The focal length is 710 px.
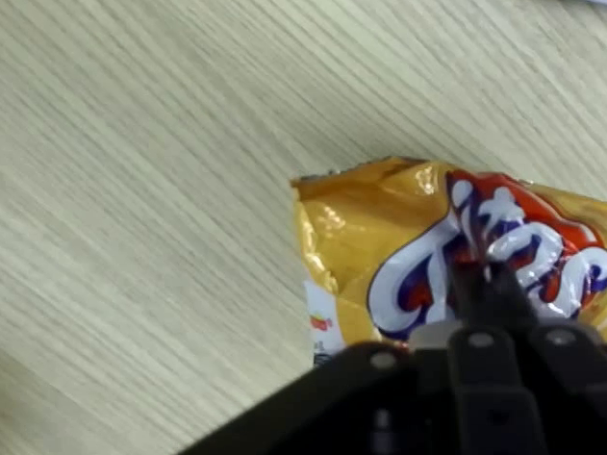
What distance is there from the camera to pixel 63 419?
0.959 feet

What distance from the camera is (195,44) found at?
9.81 inches

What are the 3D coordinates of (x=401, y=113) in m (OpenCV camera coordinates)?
(0.036, -0.041, 0.255)

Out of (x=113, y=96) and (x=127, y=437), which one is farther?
(x=127, y=437)

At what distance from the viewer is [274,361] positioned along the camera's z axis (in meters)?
0.284

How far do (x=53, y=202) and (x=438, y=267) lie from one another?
0.157 meters

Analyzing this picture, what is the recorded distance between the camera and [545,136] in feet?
0.844

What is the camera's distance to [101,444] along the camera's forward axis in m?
0.296

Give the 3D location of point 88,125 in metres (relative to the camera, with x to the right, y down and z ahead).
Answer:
(-0.076, -0.036, 0.257)

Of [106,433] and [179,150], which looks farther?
[106,433]

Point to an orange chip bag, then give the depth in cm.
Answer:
(352,225), 17.3 cm

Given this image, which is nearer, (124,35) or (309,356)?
(124,35)

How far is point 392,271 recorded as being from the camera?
0.173m

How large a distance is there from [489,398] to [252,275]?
0.588ft

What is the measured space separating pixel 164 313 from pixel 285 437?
185 millimetres

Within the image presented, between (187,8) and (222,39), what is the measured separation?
1.5cm

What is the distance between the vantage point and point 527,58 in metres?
0.249

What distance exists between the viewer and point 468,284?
15.2cm
